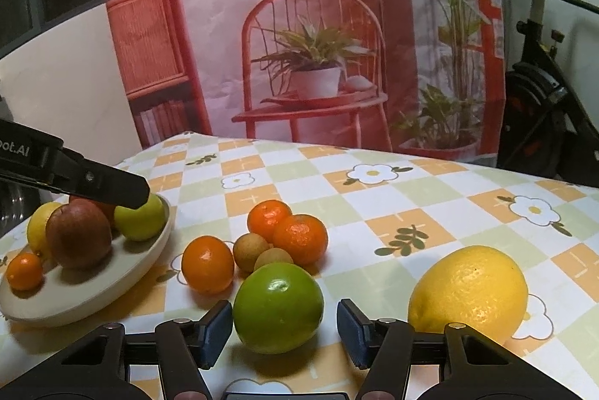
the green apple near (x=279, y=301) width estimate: 4.1 cm
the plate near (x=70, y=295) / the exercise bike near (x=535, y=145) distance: 134.4 cm
